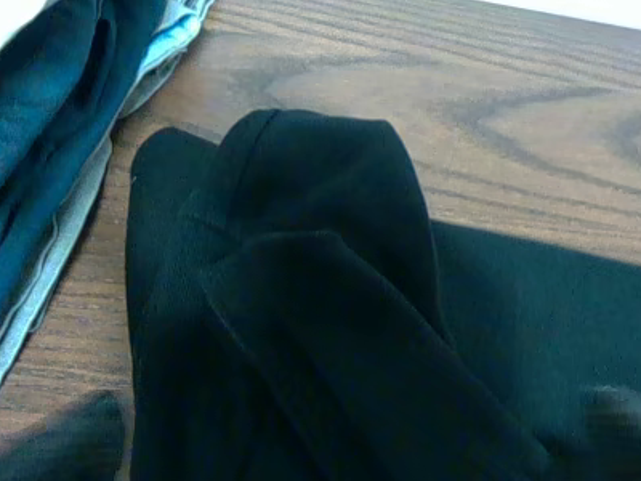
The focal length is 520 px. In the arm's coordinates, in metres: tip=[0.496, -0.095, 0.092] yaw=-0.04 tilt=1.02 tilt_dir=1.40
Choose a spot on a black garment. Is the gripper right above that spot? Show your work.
Black garment: pixel (467, 337)
Spot straight below the gripper: (294, 476)
Offset right in the picture ≈ 0.067 m
Offset up in the picture ≈ 0.055 m
Picture right, in the arm's axes = (cos(yaw), sin(yaw)) = (cos(-0.04), sin(-0.04)) = (0.999, -0.040)
Picture up, in the arm's axes = (-sin(yaw), cos(yaw)) = (0.040, 0.999)
Move = offset right × picture right + offset up × picture up = 0.067 × (0.999, -0.040) + 0.055 × (0.040, 0.999) = (0.069, 0.052) m
New position = tip + move = (0.496, -0.095) + (0.069, 0.052) = (0.565, -0.043) m
Length of the move = √(0.069² + 0.052²) = 0.086 m
Lined up (within 0.02 m)? 0.086 ≥ 0.02, so no
